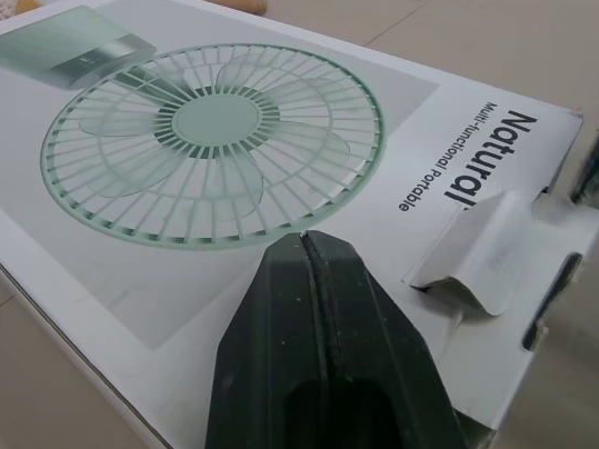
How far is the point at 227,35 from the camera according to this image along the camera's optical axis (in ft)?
0.639

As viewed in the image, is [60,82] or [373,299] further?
[60,82]

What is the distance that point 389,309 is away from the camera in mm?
73

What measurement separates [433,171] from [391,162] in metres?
0.013

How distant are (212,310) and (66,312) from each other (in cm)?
3.5

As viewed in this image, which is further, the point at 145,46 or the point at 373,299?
the point at 145,46

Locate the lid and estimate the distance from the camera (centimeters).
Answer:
(206,132), 14.8 centimeters

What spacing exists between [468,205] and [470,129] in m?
0.036

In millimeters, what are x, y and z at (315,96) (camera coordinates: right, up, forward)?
(6, 48, 161)

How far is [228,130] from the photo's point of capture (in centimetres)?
14.9

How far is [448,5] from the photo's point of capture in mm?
419

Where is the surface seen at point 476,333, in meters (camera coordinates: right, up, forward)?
(0.039, -0.024, 0.097)

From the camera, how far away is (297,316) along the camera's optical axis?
0.220ft

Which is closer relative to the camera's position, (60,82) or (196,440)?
(196,440)

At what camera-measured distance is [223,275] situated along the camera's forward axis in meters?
0.109

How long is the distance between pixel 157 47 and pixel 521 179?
156mm

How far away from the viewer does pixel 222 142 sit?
0.144 metres

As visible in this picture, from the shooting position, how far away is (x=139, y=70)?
17.6 cm
